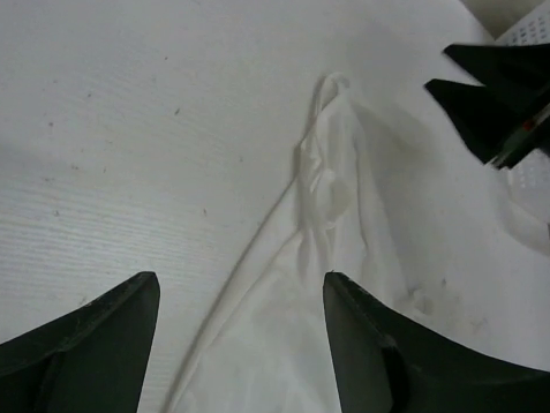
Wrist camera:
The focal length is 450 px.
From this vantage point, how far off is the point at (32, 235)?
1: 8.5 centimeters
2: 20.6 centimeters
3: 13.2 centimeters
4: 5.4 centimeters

2

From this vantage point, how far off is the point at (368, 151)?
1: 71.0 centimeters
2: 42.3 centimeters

2

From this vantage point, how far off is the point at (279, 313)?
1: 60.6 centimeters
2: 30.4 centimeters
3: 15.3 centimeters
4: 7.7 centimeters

2

